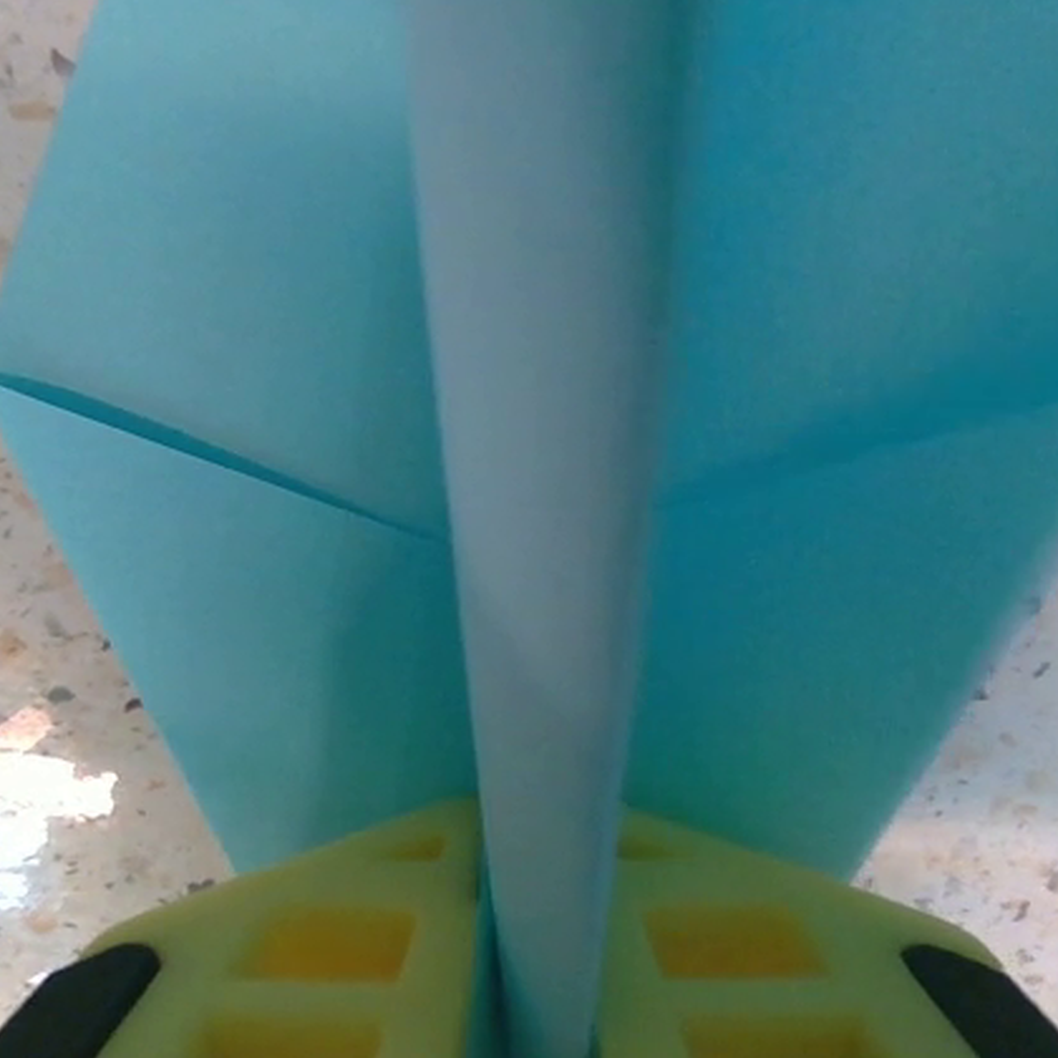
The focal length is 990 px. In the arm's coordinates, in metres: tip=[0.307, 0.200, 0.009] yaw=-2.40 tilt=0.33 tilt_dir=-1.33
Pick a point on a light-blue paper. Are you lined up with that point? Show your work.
Light-blue paper: at (749, 379)
Going straight down, the gripper lands at: (522, 839)
Offset right in the image ≈ 0.021 m
Offset up in the image ≈ 0.043 m
Image right, in the arm's axes = (cos(yaw), sin(yaw)) = (cos(-2.40), sin(-2.40)) = (-0.737, -0.675)
Image up, in the arm's axes = (-sin(yaw), cos(yaw)) = (0.675, -0.737)
Move = offset right × image right + offset up × image up = 0.021 × (-0.737, -0.675) + 0.043 × (0.675, -0.737) = (0.014, -0.046) m
Goal = tip + move = (0.307, 0.200) + (0.014, -0.046) = (0.321, 0.154) m
Length of the move = √(0.014² + (-0.046)²) = 0.048 m
Lined up (within 0.02 m)? 0.048 ≥ 0.02, so no
